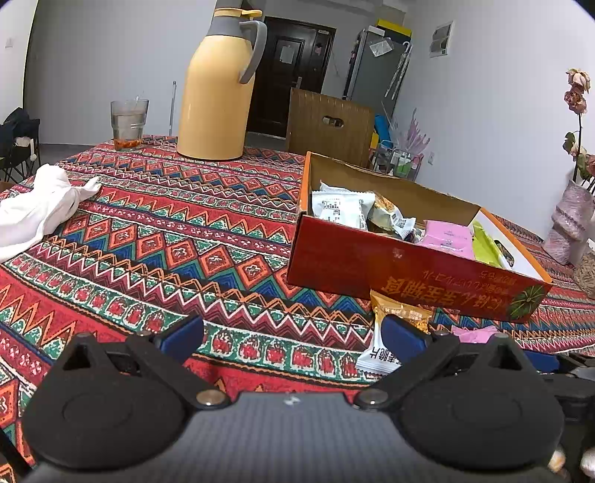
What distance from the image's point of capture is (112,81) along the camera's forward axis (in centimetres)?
207.4

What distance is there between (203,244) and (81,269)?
0.414ft

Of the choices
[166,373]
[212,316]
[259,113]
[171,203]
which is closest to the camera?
[166,373]

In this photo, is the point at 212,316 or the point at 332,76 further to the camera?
the point at 332,76

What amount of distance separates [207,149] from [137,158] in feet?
0.448

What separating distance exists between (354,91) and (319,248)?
2939 millimetres

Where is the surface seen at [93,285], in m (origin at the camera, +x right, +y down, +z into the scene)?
(-0.166, 0.031, 0.186)

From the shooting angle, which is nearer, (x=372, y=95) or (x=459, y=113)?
(x=459, y=113)

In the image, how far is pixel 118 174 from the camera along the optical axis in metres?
0.375

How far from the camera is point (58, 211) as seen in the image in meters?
0.220

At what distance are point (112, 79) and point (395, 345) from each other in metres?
3.306

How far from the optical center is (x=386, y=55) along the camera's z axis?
2.313 meters

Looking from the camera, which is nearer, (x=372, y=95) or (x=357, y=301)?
(x=357, y=301)

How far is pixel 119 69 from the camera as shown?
2.005m

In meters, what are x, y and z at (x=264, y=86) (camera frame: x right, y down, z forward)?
(-0.482, -2.717, 4.081)

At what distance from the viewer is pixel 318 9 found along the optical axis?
325.3 centimetres

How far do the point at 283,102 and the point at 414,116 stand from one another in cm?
276.7

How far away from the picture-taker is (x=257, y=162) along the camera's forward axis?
1.757ft

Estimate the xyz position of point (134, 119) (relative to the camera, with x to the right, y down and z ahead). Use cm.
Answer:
(-32.1, -26.2, 45.3)

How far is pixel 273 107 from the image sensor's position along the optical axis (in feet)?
14.045

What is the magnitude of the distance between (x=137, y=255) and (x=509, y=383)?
0.275 meters

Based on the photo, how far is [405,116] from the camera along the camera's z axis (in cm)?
231.7

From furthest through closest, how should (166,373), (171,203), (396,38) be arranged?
(396,38), (171,203), (166,373)
